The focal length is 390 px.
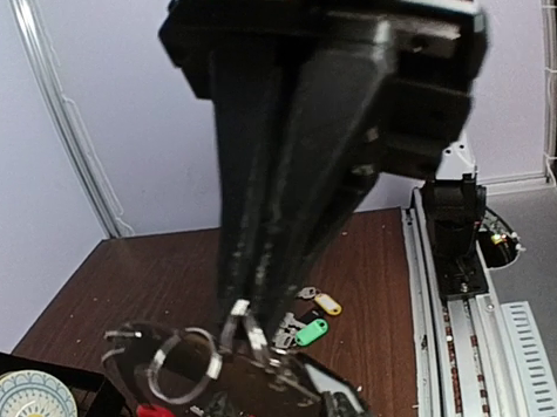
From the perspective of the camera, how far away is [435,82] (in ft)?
0.35

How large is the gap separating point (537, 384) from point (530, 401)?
0.02 m

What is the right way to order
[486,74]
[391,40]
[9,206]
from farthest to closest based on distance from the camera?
[9,206] → [486,74] → [391,40]

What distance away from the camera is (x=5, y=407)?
0.38m

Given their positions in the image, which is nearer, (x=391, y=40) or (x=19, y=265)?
(x=391, y=40)

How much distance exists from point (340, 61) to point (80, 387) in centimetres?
55.1

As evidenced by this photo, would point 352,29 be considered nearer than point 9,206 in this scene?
Yes

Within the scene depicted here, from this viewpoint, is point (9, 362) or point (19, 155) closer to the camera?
point (9, 362)

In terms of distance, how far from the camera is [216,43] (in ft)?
0.34

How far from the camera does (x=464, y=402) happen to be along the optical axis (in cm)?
35.7

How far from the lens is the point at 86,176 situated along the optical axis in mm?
884

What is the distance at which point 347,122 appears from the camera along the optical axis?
0.09 metres

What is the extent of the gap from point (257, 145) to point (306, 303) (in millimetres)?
494

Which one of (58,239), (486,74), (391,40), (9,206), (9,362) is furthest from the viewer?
(58,239)

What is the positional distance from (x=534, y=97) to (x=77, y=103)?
949mm

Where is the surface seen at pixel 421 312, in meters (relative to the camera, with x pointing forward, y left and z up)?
(0.488, -0.190, -0.138)

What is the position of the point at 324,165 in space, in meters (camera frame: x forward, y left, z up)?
(0.090, -0.010, 0.010)

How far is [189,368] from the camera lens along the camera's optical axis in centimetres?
9.6

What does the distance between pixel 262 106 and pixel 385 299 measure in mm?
484

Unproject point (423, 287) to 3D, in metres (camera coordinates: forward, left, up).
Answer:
(0.526, -0.206, -0.112)

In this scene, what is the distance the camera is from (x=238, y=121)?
96mm

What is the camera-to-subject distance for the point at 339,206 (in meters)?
0.13

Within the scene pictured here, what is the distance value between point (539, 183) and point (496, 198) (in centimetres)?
10.9
